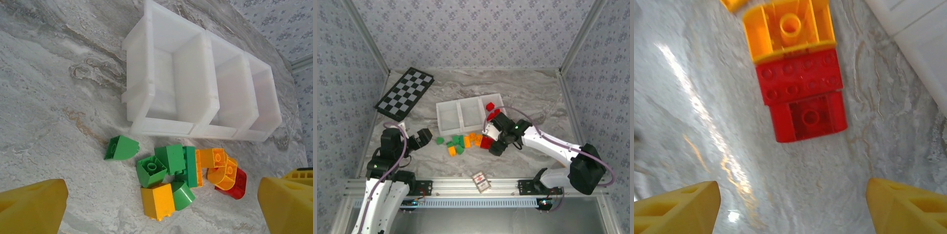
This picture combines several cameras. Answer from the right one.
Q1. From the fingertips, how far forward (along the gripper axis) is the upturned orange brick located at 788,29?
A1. Approx. 7.1 centimeters

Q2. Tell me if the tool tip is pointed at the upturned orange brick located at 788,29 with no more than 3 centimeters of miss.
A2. No

